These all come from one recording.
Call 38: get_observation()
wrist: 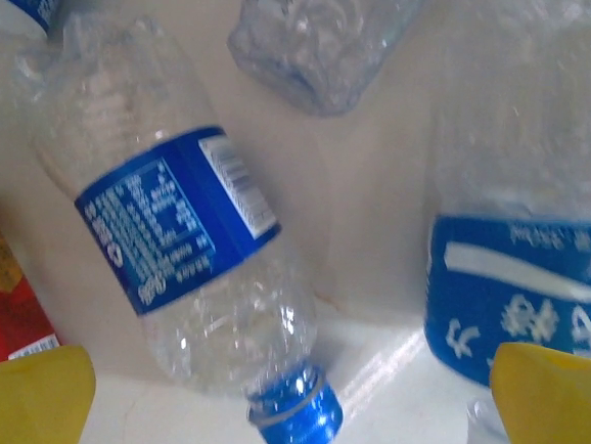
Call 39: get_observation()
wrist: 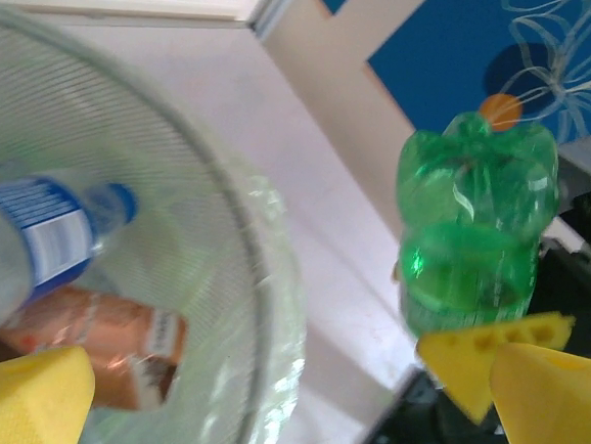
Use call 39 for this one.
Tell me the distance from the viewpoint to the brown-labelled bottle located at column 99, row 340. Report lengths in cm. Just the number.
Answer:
19.6
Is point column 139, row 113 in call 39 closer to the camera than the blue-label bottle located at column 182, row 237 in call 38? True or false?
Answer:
False.
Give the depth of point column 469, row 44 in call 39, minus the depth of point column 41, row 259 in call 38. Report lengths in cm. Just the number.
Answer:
48.0
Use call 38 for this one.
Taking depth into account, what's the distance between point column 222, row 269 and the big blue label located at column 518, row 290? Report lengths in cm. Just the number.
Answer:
7.8
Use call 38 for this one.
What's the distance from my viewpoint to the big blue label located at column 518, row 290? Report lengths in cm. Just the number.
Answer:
10.2
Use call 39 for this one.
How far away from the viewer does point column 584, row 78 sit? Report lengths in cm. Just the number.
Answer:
58.1
